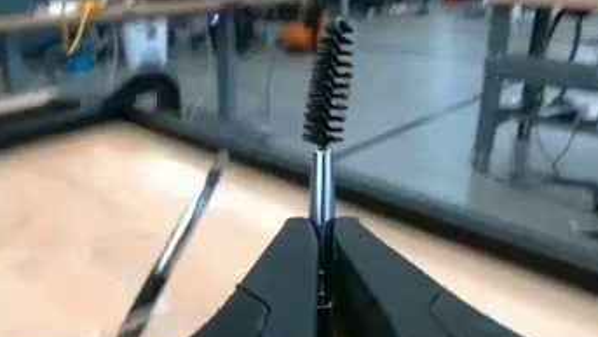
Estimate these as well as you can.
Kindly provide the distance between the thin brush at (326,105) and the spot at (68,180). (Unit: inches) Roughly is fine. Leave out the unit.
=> 15
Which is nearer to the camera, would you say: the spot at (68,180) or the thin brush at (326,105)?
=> thin brush at (326,105)
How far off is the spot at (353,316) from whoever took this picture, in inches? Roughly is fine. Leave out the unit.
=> 3
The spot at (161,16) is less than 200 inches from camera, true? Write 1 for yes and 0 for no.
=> 1
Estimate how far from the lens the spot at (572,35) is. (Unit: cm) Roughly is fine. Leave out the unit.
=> 280
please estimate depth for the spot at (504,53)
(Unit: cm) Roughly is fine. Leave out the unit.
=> 256
